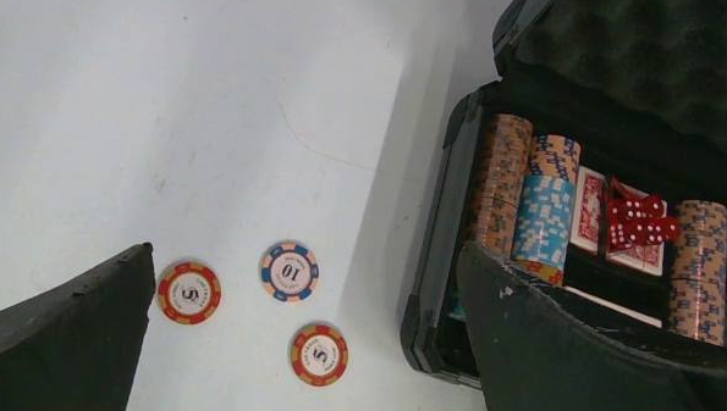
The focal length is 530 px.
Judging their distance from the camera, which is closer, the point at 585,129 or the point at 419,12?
the point at 585,129

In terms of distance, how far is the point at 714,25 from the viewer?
36.3 cm

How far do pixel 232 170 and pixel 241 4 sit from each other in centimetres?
13.2

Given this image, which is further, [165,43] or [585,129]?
[585,129]

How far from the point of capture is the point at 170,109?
353 millimetres

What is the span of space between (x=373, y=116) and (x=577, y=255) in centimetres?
19.1

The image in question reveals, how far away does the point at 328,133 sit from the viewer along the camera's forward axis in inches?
15.47

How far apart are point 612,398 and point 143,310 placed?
4.31 inches

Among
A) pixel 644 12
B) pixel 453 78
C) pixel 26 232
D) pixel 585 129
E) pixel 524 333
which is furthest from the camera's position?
pixel 453 78

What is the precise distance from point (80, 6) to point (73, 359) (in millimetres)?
335

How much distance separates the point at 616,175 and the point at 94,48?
0.412 m

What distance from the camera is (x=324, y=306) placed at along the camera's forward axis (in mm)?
366

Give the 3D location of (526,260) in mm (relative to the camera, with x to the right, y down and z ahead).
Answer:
(114, 39, 387)

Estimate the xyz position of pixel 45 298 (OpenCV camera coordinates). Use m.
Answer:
(-0.062, 0.018, 0.096)

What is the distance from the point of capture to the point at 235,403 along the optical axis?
1.088 ft

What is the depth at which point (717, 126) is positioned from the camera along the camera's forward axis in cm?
43.2

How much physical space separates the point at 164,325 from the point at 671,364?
309 mm

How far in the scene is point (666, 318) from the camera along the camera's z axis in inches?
17.45

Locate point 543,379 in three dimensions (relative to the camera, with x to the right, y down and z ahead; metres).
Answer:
(0.032, 0.031, 0.099)

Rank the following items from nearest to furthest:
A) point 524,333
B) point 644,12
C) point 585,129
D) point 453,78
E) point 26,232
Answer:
1. point 524,333
2. point 26,232
3. point 644,12
4. point 585,129
5. point 453,78

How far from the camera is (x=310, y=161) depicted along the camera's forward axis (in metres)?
0.384

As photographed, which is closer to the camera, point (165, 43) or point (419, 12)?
point (165, 43)

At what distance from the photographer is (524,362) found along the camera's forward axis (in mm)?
107
